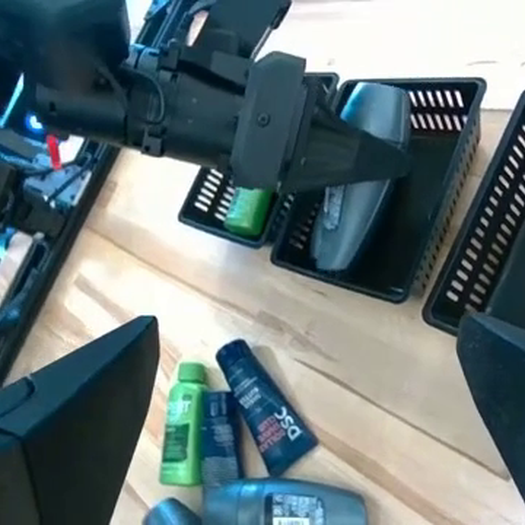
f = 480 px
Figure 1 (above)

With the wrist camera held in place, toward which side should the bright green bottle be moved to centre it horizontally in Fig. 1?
right

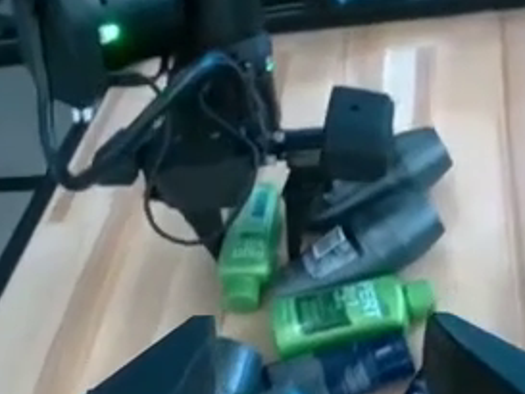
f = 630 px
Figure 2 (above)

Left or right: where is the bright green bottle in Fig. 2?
right

